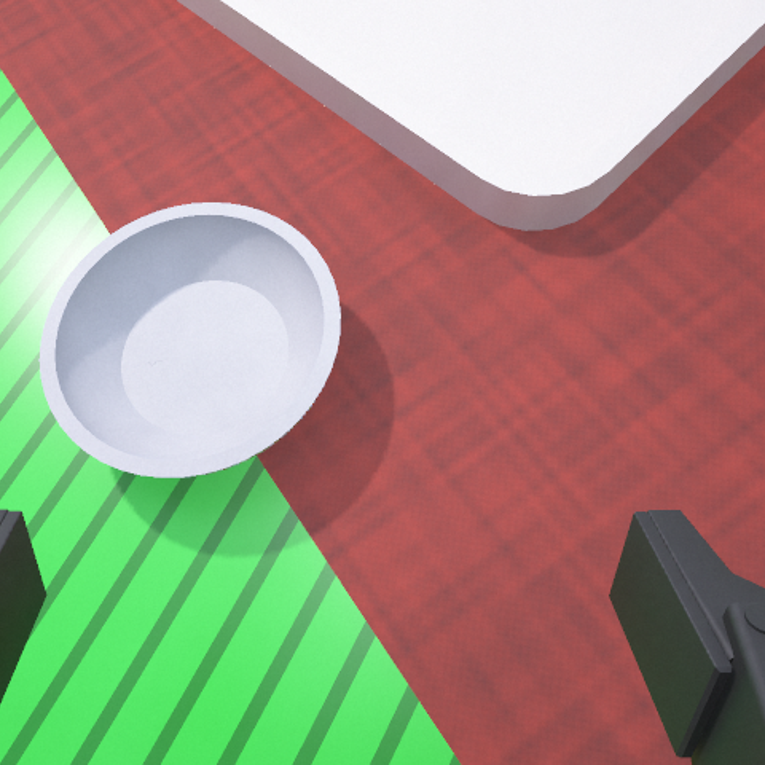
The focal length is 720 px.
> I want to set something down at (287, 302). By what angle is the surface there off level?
43°
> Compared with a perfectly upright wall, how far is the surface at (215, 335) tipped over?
90°
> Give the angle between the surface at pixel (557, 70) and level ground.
0°
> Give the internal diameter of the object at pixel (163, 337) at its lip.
7.3 cm
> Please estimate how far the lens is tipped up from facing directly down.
24°
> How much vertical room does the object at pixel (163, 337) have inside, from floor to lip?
1.6 cm
